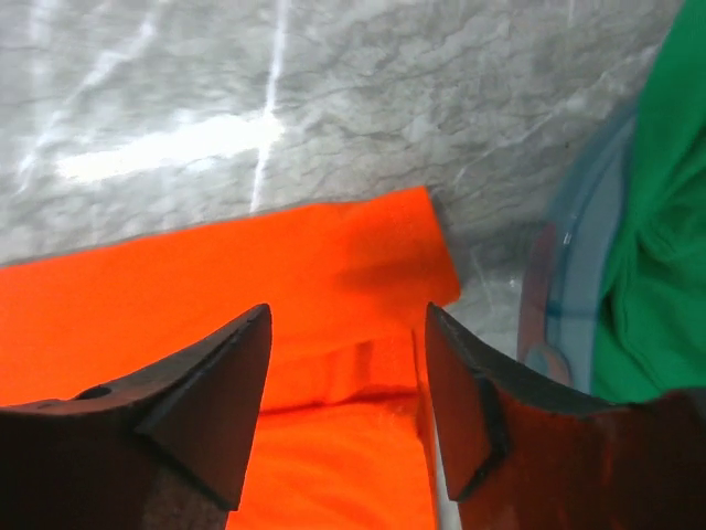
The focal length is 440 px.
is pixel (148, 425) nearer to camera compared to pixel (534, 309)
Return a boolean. true
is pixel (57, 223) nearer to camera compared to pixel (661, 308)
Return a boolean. false
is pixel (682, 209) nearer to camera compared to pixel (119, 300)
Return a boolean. true
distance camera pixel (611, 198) 12.1 cm
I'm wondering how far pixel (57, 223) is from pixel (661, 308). 27.8 cm
